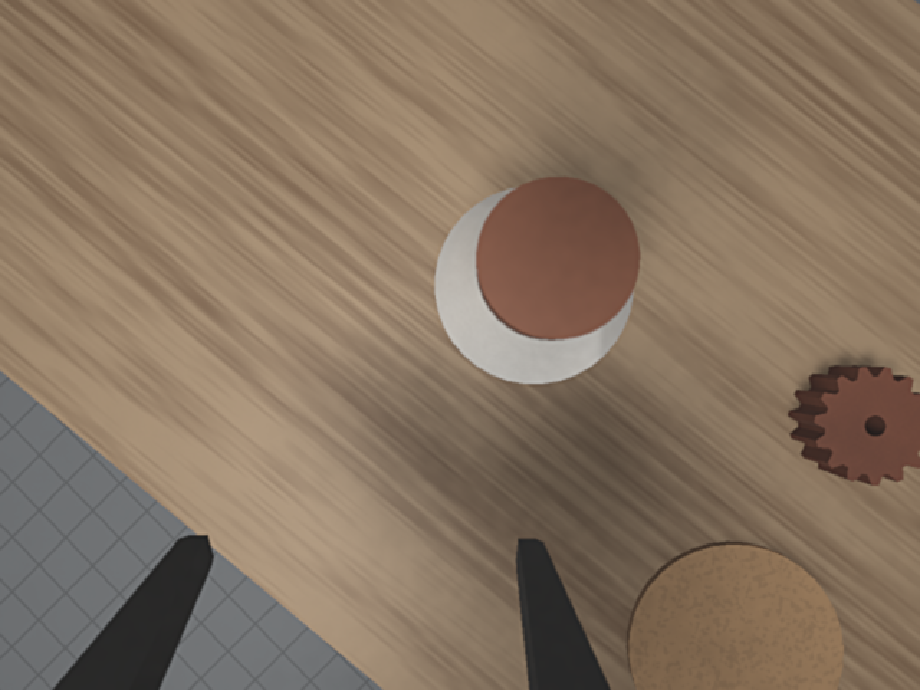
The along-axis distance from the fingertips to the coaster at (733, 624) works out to 66 mm.
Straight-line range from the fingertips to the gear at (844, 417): 204 mm.
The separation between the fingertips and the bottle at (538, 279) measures 69 mm.
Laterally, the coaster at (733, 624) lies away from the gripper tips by 139 mm right.
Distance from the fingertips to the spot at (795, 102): 257 mm.
